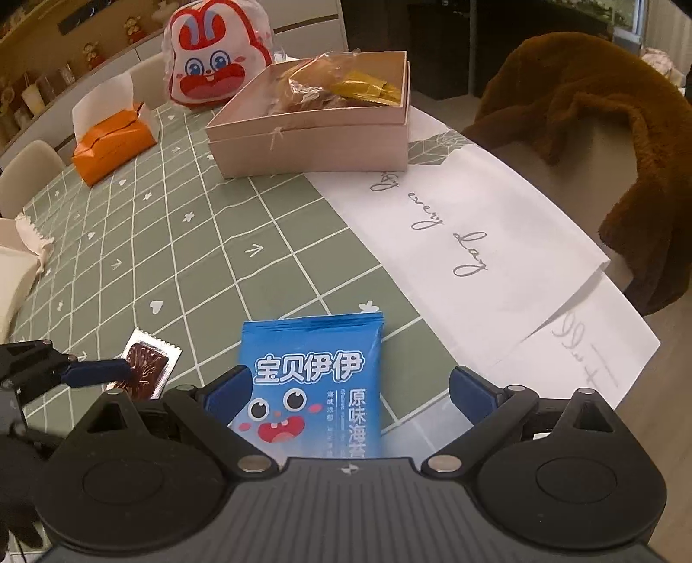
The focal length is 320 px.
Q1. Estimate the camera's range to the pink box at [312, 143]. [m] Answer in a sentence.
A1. The camera sees the pink box at [312, 143] at a depth of 0.272 m.

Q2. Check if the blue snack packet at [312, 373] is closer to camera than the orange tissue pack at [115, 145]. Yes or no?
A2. yes

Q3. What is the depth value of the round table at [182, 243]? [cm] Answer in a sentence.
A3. Relative to the camera, the round table at [182, 243] sits at a depth of 27.5 cm.

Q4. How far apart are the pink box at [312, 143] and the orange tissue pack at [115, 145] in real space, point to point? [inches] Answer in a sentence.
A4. The distance separating the pink box at [312, 143] and the orange tissue pack at [115, 145] is roughly 15.4 in.

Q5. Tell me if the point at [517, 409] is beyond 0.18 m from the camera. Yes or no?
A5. no

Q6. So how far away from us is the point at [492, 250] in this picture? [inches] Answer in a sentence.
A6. Seen from the camera, the point at [492, 250] lies at a depth of 8.6 in.

